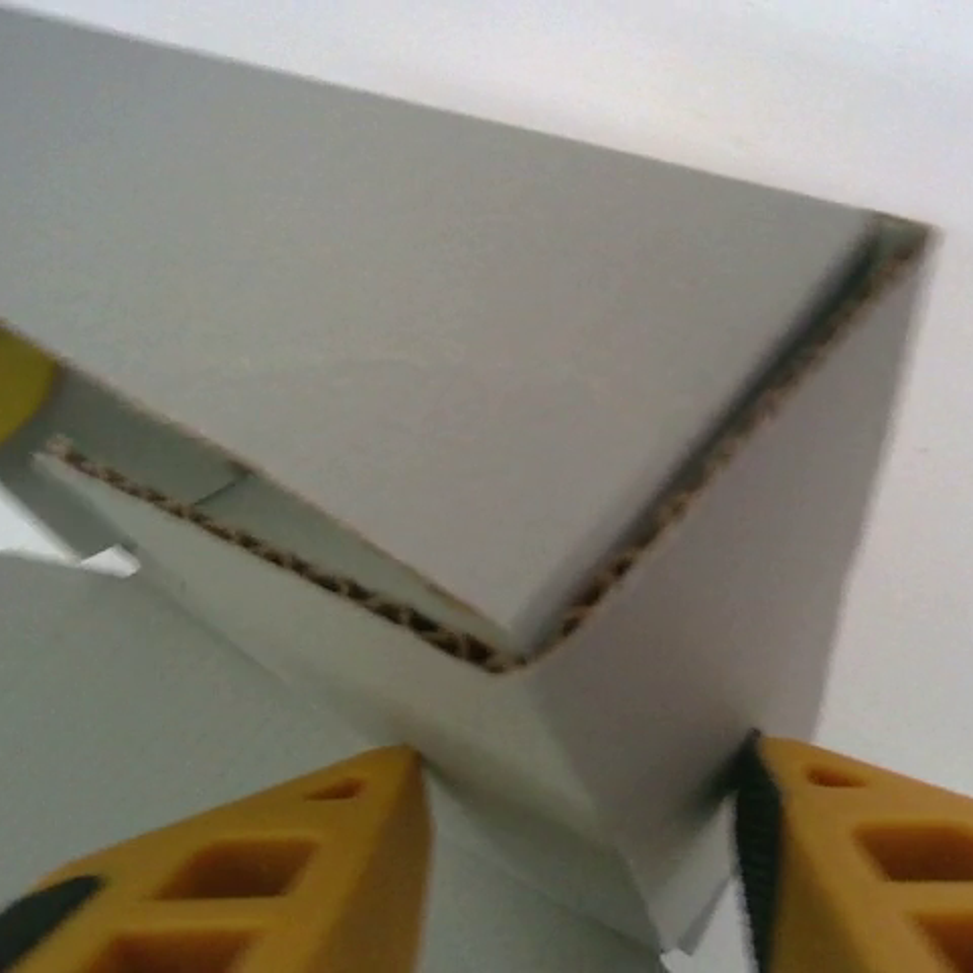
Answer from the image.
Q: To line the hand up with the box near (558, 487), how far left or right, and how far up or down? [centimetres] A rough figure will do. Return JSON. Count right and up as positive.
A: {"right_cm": 0, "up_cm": 5}
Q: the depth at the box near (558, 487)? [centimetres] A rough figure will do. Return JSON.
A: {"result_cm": 5}
